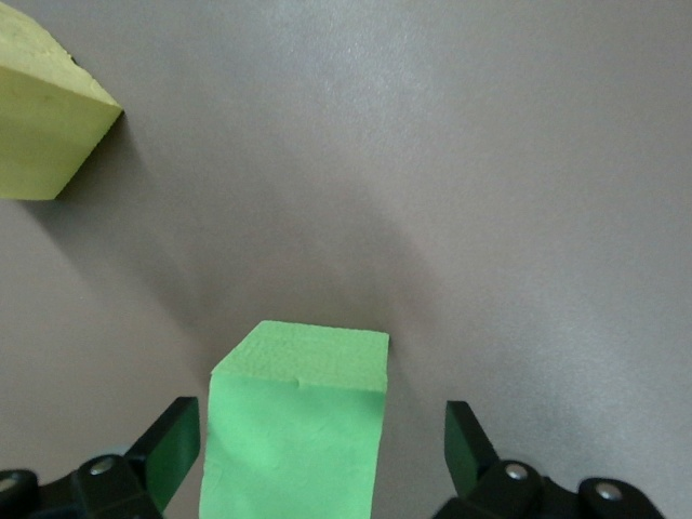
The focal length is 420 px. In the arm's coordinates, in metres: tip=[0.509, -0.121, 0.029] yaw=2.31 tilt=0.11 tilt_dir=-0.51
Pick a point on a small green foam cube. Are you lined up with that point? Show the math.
Small green foam cube: pixel (298, 427)
Where the gripper would land: (323, 422)
Error right in the image ≈ -0.003 m
Error up in the image ≈ 0.011 m
Image right, in the arm's axes = (cos(yaw), sin(yaw)) = (cos(2.31), sin(2.31)) = (-0.674, 0.739)
Image up, in the arm's axes = (-sin(yaw), cos(yaw)) = (-0.739, -0.674)
Move = error right · image right + error up · image up = -0.003 · (-0.674, 0.739) + 0.011 · (-0.739, -0.674) = (-0.006, -0.010) m
Target = tip + move = (0.509, -0.121) + (-0.006, -0.010) = (0.503, -0.131) m
Length of the move = √((-0.006)² + (-0.010)²) = 0.012 m
Lined up (within 0.02 m)? 0.012 < 0.02, so yes
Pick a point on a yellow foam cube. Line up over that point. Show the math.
Yellow foam cube: pixel (42, 130)
Where the gripper would land: (323, 422)
Error right in the image ≈ -0.110 m
Error up in the image ≈ 0.117 m
Image right, in the arm's axes = (cos(yaw), sin(yaw)) = (cos(2.31), sin(2.31)) = (-0.674, 0.739)
Image up, in the arm's axes = (-sin(yaw), cos(yaw)) = (-0.739, -0.674)
Move = error right · image right + error up · image up = -0.110 · (-0.674, 0.739) + 0.117 · (-0.739, -0.674) = (-0.012, -0.160) m
Target = tip + move = (0.509, -0.121) + (-0.012, -0.160) = (0.497, -0.281) m
Length of the move = √((-0.012)² + (-0.160)²) = 0.160 m
Lined up to begin with (within 0.02 m)? 0.160 ≥ 0.02, so no
